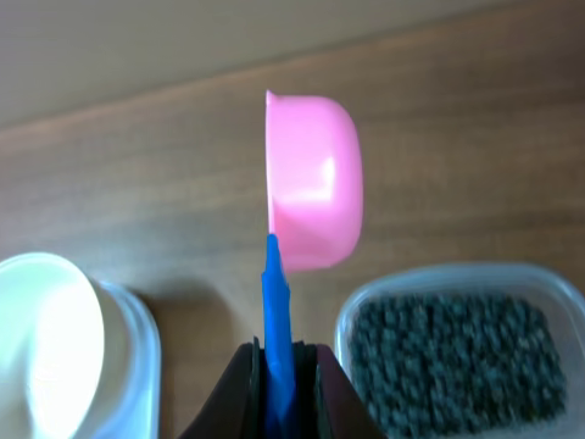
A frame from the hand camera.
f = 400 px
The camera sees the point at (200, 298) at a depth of 38.6 centimeters.
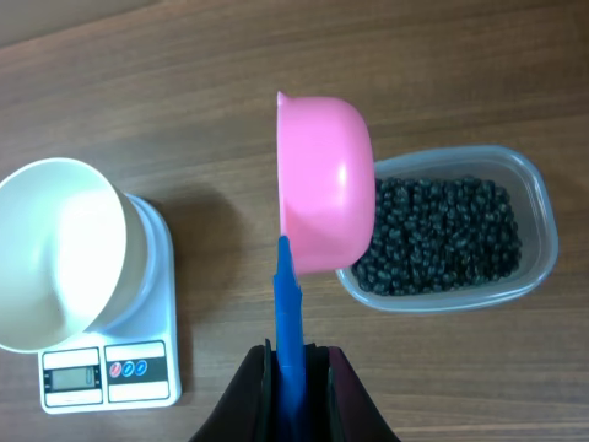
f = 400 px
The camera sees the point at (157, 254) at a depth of 39.3 centimeters.
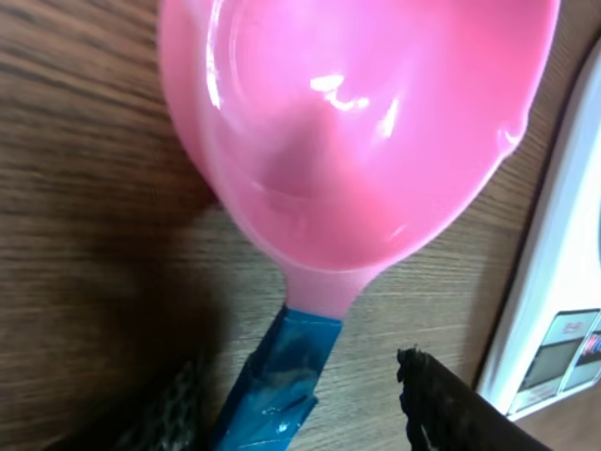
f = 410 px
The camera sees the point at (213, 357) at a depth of 9.9 centimeters.
